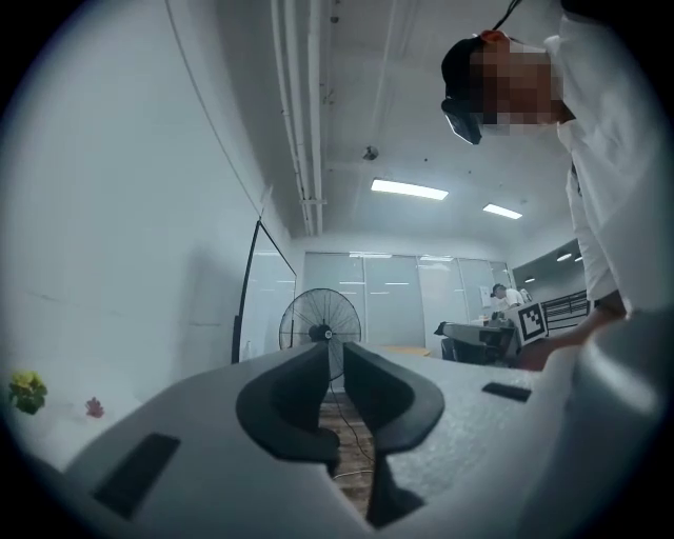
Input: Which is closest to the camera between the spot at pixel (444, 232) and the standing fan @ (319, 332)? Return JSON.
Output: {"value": "standing fan @ (319, 332)"}
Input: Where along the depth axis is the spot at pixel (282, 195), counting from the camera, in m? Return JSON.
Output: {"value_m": 2.35}
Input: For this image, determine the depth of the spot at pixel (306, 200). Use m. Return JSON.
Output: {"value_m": 2.13}
